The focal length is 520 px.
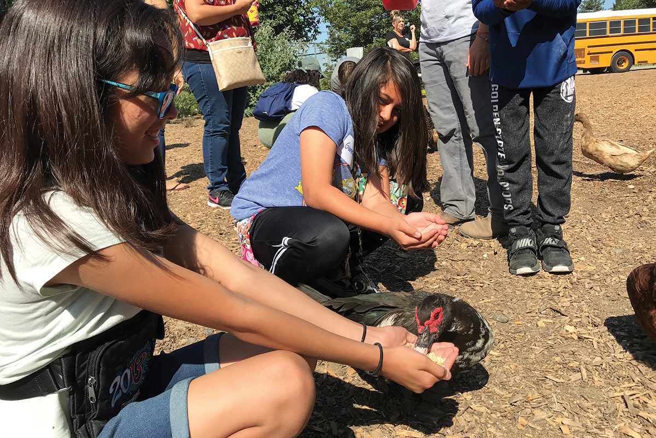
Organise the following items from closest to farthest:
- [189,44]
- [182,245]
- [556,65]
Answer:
[182,245]
[556,65]
[189,44]

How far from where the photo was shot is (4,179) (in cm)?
126

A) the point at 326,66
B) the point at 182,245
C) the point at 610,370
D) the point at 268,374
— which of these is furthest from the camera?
the point at 326,66

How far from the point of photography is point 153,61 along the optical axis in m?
1.38

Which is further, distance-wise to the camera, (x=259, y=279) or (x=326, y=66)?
(x=326, y=66)

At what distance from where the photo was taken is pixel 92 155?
1298mm

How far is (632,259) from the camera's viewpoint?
3508 millimetres

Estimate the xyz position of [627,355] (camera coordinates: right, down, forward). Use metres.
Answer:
(1.49, 0.68, 2.57)

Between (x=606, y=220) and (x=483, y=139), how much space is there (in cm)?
131

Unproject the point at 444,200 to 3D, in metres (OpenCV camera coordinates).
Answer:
(0.98, -0.16, 4.34)

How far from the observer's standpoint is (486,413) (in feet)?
7.50

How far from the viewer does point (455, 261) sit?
3793 millimetres

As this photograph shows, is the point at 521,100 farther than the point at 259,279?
Yes

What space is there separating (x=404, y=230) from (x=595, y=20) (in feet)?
75.1

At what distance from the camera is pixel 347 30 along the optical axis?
35312 mm

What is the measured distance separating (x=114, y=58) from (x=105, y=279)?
0.56m

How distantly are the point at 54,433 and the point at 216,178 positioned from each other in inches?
153

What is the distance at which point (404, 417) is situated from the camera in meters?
2.29

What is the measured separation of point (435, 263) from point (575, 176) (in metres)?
2.68

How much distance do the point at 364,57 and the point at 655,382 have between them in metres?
2.12

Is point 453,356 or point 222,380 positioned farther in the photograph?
point 453,356

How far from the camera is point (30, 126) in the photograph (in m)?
1.25

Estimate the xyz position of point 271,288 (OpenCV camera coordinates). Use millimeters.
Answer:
(-208, 257, 1898)
